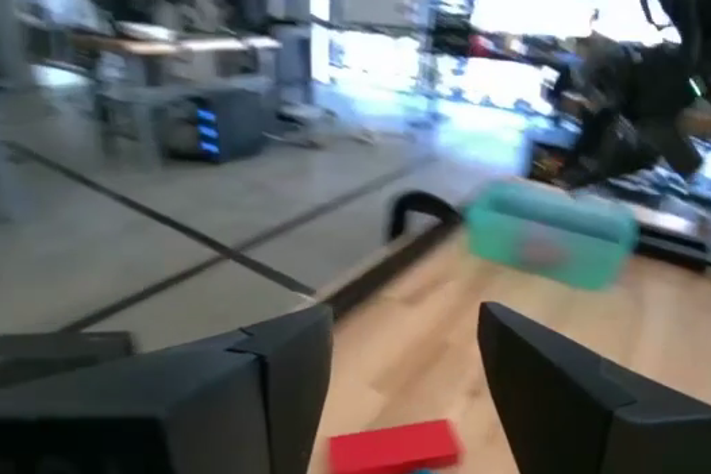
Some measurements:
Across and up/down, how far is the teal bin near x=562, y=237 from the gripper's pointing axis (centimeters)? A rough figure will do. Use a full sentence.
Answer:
The in-plane displacement from the gripper axis to the teal bin near x=562, y=237 amounts to 21 cm to the right and 10 cm down.
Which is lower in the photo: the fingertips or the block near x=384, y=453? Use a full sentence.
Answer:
In the photo, the block near x=384, y=453 appears lower than the fingertips.
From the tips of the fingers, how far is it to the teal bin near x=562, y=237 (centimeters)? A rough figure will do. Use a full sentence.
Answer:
Measured from the fingertips, the teal bin near x=562, y=237 is 44 cm away.
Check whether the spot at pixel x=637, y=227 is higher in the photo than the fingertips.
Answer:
Yes.
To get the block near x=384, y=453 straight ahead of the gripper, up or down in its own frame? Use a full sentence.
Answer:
In the gripper frame, the vertical direction toward the block near x=384, y=453 is down.
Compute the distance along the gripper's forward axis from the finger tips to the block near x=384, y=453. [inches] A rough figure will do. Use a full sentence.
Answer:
The gripper's remaining advance to be level with the block near x=384, y=453 is 5 in.
